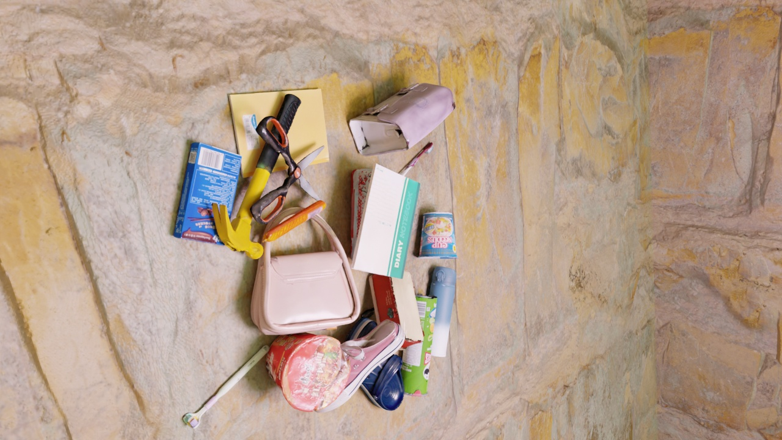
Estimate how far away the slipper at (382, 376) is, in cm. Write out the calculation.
Opposite edges: (365, 311), (390, 410)
Real span across the line of sight ≈ 22.5 cm
Span in the image = sqrt((390 - 365)^2 + (410 - 311)^2) = 102 px
Focal length ≈ 560 px
Distance = focal length * real span / span in the image = 560 * 22.5 / 102 = 123.5 cm
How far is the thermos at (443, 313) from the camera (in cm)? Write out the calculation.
Opposite edges: (443, 266), (439, 357)
Real span across the line of sight ≈ 22.6 cm
Span in the image = sqrt((443 - 439)^2 + (357 - 266)^2) = 91 px
Distance = focal length * real span / span in the image = 560 * 22.6 / 91 = 139.1 cm
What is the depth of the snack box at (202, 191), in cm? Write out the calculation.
Opposite edges: (217, 148), (198, 241)
Real span across the line of sight ≈ 15.8 cm
Span in the image = sqrt((217 - 198)^2 + (241 - 148)^2) = 95 px
Distance = focal length * real span / span in the image = 560 * 15.8 / 95 = 93.1 cm
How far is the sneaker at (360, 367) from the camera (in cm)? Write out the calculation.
Opposite edges: (400, 327), (317, 411)
Real span across the line of sight ≈ 23.5 cm
Span in the image = sqrt((400 - 317)^2 + (411 - 327)^2) = 118 px
Distance = focal length * real span / span in the image = 560 * 23.5 / 118 = 111.5 cm
